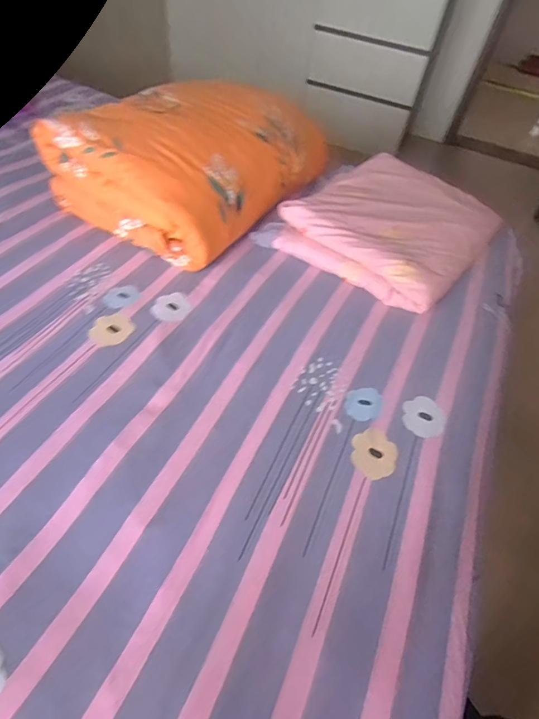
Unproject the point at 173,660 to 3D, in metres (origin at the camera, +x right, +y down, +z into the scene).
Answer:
(-0.115, 0.361, 0.479)

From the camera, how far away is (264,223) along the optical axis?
102.9 cm

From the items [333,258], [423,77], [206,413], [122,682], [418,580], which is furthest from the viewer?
[423,77]

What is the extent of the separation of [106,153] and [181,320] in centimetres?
40.0

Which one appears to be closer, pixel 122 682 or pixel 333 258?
pixel 122 682

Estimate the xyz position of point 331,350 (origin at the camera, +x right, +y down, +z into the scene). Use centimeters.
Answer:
(12.8, -1.8, 82.9)

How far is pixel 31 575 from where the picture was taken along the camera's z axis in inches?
20.45

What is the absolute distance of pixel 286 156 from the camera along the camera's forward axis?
1046 millimetres

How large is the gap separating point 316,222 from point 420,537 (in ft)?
2.33

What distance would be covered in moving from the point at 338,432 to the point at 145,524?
0.34 meters

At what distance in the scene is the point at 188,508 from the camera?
2.027 feet

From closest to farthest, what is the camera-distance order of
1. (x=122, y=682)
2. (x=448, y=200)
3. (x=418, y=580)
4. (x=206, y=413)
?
(x=122, y=682), (x=418, y=580), (x=206, y=413), (x=448, y=200)

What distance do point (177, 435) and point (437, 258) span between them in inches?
28.39

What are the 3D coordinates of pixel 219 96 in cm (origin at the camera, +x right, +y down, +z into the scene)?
(-13.0, -68.7, 104.4)

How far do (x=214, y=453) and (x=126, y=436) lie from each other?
0.15 meters

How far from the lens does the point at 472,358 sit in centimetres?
89.4

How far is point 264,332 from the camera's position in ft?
2.76

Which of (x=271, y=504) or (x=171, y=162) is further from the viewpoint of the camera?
(x=171, y=162)

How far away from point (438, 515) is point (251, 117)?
1007 millimetres

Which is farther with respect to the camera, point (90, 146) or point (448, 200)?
point (448, 200)

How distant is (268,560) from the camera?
0.57 metres

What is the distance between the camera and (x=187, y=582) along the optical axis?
0.53 m

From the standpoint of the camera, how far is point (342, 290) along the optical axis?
0.94 meters
